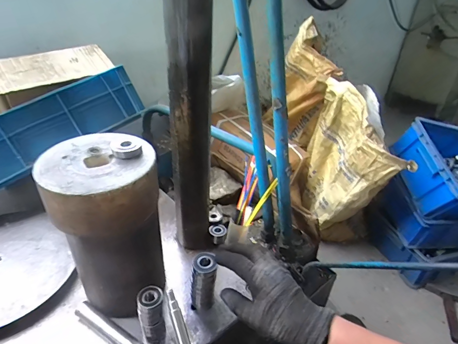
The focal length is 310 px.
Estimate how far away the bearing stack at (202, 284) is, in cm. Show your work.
Endpoints: (205, 252), (202, 310)
Actual size ≈ 9.3 cm
Size in pixels = √((205 - 202)² + (310 - 252)²) = 58 px
Distance from the camera = focal length · actual size / size in pixels = 310 · 9.3 / 58 = 49.7 cm
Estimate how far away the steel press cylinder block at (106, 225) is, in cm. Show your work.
Endpoints: (66, 140), (134, 316)
Actual size ≈ 27.9 cm
Size in pixels = √((134 - 66)² + (316 - 140)²) = 189 px
Distance from the camera = focal length · actual size / size in pixels = 310 · 27.9 / 189 = 45.8 cm
